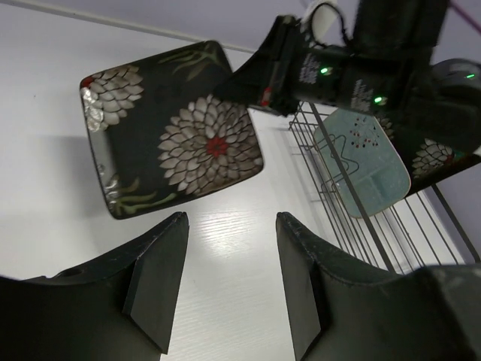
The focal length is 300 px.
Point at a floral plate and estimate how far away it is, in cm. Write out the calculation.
Location: (170, 144)
Opposite edges: (148, 58), (190, 199)
Apparent span = sqrt((190 - 148)**2 + (199 - 58)**2) = 147 px
Actual span ~ 18.4 cm
Depth = focal length * actual span / apparent span = 300 * 18.4 / 147 = 37.6 cm
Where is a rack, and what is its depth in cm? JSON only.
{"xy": [404, 238], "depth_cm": 64.9}
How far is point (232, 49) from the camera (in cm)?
71.6
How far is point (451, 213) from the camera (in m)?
0.763
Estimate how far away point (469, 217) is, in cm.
73.7
